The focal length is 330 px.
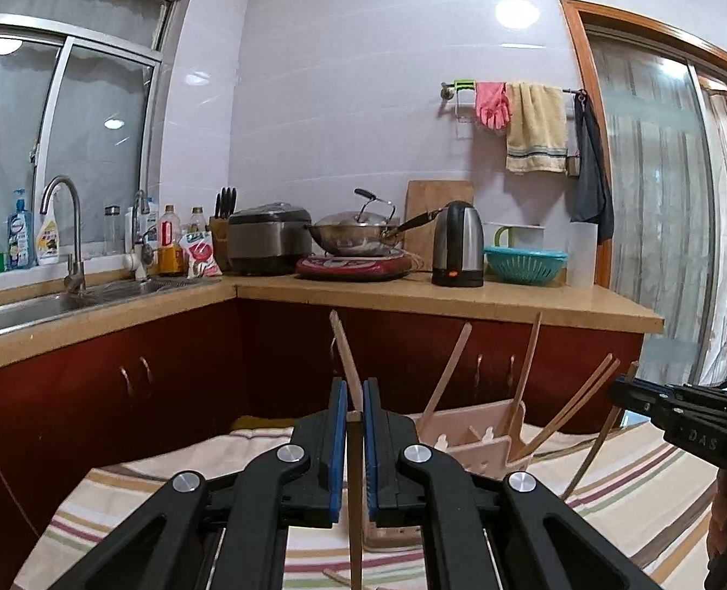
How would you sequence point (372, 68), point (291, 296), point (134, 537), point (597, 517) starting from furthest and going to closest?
point (372, 68)
point (291, 296)
point (597, 517)
point (134, 537)

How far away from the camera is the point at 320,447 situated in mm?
83

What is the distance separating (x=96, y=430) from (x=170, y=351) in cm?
27.3

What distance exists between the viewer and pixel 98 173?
102.0 centimetres

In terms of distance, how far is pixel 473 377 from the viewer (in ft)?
2.341

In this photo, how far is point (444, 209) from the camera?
83.8cm

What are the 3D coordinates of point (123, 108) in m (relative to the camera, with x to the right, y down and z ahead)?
(-1.106, -0.885, 1.077)

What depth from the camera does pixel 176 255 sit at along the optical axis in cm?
108.3

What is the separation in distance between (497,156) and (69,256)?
5.033 ft

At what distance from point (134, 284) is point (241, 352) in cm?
43.9

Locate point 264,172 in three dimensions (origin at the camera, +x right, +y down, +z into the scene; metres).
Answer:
(-0.475, -0.597, 1.501)

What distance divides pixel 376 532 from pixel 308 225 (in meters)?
0.971

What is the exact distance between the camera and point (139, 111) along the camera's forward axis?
1.163 metres

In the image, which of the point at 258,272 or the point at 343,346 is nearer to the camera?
the point at 343,346

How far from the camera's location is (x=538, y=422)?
67.8 cm

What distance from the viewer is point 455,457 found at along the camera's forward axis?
26.0 cm

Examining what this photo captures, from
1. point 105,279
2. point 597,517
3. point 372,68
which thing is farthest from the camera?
point 372,68

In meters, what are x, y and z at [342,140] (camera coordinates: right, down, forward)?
(-0.088, -0.670, 1.338)

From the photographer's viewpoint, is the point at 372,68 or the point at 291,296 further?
the point at 372,68

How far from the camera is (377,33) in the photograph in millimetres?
1189

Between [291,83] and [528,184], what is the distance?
117.8cm

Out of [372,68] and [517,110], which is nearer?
[517,110]

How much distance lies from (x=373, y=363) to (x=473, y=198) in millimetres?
749
